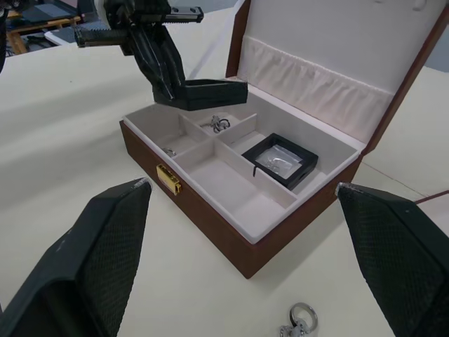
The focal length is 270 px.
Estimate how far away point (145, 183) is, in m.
0.098
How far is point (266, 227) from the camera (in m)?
0.218
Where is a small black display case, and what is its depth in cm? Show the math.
Pixel: (283, 159)
Endpoints: (253, 147), (308, 174)
Size in the image = √((308 - 253)² + (174 - 147)²) = 61 px
Actual size ≈ 7.2 cm
Distance = focal length · actual size / size in the image = 270 · 7.2 / 61 = 31.9 cm
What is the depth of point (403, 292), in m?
0.068
